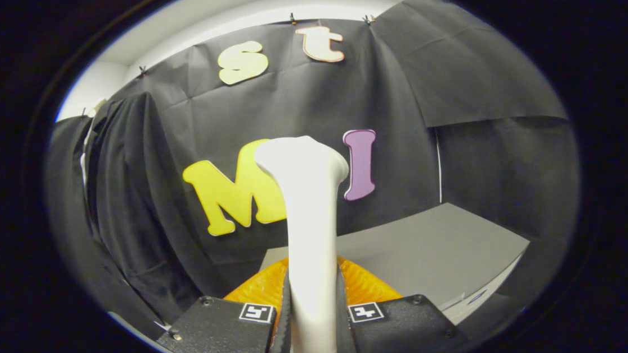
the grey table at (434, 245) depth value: 11.1 in
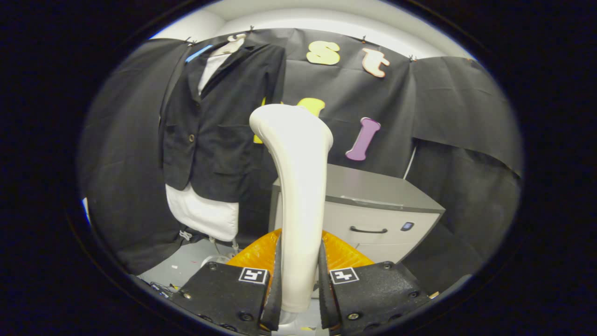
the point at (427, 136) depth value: 23.3 in
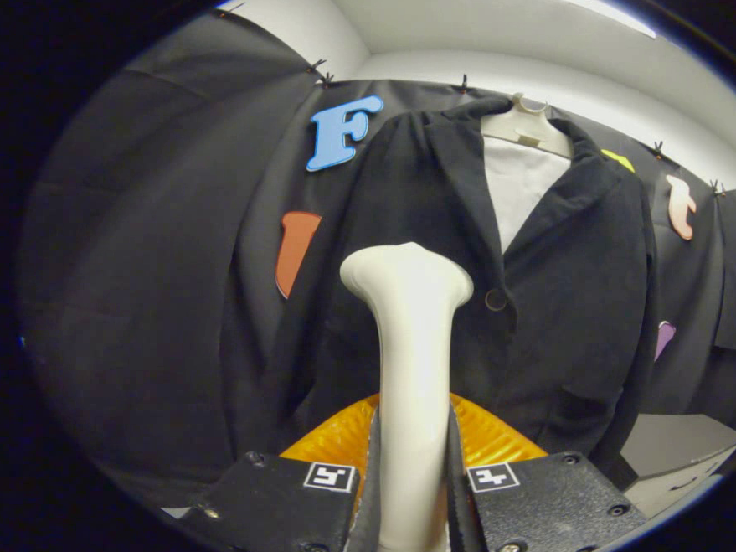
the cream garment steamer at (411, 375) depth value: 4.5 in
